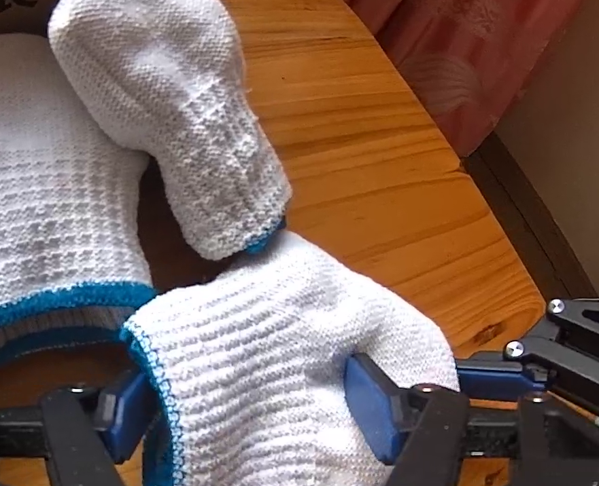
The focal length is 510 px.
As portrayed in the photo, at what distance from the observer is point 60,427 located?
81 mm

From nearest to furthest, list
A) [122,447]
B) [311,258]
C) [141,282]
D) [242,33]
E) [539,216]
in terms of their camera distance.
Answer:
[122,447], [141,282], [311,258], [242,33], [539,216]

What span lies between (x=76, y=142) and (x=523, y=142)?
1.275 m

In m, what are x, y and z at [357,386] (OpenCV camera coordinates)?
(0.017, 0.041, 0.140)

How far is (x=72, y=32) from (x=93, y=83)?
0.055 feet

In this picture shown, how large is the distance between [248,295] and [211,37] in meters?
0.082

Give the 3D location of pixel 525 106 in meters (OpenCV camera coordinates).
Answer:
(0.581, -0.343, 1.167)

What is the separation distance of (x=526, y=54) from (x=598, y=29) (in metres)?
0.289

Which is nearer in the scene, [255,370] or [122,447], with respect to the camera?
[122,447]

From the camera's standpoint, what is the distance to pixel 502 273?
267mm

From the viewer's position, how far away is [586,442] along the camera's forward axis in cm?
7.6

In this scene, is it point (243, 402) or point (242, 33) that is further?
point (242, 33)

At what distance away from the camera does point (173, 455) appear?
0.118 m

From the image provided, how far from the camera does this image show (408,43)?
2.981 ft

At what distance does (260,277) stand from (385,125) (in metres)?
0.161

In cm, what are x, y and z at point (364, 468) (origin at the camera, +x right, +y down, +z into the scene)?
(2.1, 7.0, 14.5)

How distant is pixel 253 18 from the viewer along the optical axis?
11.10 inches

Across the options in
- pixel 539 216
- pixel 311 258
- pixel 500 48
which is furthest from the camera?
pixel 539 216

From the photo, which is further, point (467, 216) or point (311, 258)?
point (467, 216)

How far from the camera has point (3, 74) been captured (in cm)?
14.4

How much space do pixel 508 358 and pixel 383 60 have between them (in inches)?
8.46

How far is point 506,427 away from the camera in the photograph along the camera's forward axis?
93 mm

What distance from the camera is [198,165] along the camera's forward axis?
0.481ft
